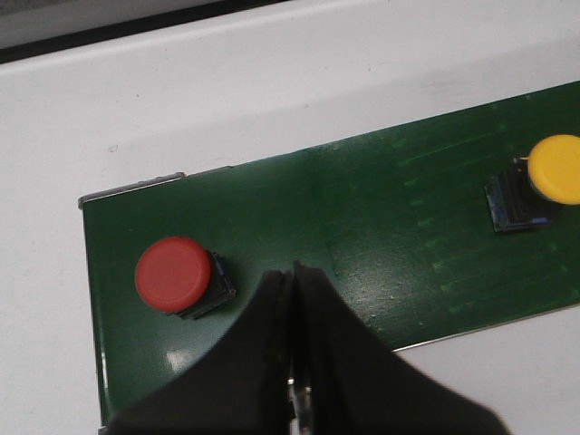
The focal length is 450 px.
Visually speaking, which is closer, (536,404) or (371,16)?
(536,404)

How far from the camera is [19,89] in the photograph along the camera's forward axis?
1.427 ft

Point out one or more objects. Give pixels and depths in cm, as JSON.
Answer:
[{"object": "red button", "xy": [171, 273], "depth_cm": 24.8}]

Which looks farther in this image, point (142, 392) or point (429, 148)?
point (429, 148)

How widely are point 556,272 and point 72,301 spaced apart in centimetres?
36.0

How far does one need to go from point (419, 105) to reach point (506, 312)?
0.20m

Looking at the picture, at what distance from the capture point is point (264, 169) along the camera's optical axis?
318 mm

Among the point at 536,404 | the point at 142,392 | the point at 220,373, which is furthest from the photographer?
the point at 536,404

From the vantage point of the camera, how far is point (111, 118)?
1.374 ft

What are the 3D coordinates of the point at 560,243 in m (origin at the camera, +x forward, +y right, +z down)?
(0.291, 0.174, 0.028)

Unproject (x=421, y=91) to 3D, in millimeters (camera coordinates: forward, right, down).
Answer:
(403, 118, -96)

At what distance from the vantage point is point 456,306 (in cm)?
28.3

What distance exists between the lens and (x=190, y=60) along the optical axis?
43.3cm

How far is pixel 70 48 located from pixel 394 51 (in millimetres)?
316

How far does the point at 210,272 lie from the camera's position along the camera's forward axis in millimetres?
259

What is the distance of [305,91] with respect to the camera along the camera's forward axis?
41.4 centimetres

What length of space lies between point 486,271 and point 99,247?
0.26 metres

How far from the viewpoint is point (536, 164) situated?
26.4 cm
